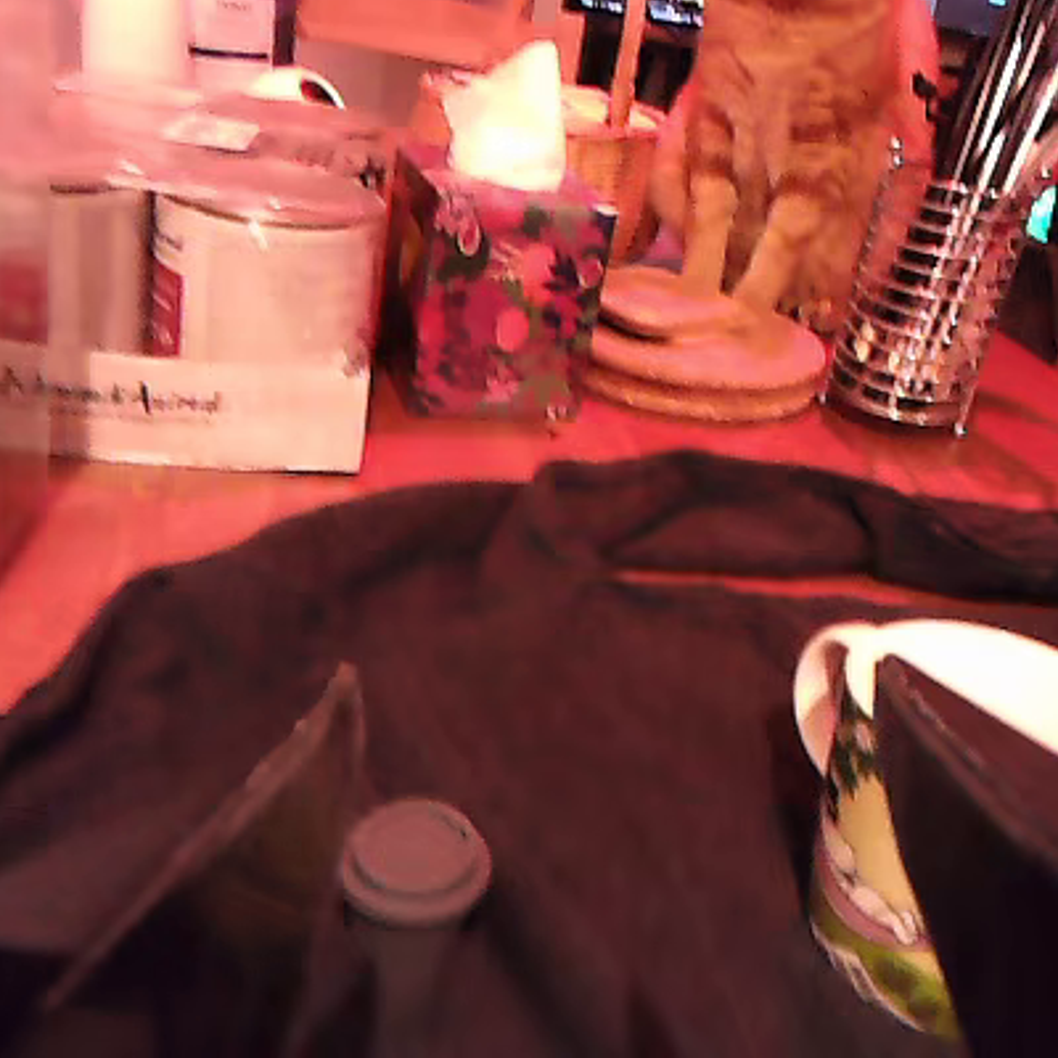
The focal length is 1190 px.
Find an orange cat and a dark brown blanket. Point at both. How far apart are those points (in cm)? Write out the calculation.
Orange cat: pixel (794, 27), depth ≈ 76.3 cm
Dark brown blanket: pixel (583, 665), depth ≈ 43.4 cm
Gap across the image ≈ 37.1 cm
Depth gap = 76.3 − 43.4 = 32.9 cm
Distance = √(gap across the image² + depth gap²) = √(37.1² + 32.9²) = 49.6 cm
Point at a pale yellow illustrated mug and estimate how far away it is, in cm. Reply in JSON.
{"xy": [866, 842], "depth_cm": 30.6}
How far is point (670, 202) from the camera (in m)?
0.866
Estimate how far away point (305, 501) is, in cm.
52.6
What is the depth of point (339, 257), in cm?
52.4
